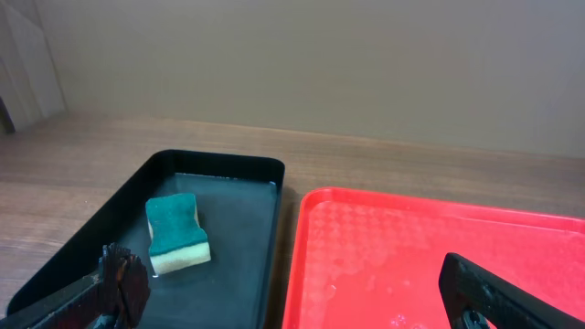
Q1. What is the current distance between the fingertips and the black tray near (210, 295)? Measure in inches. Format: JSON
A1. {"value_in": 8.2}

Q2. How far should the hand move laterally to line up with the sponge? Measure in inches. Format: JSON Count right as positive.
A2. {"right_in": -4.2}

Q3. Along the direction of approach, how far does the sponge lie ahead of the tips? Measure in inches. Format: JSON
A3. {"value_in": 5.8}

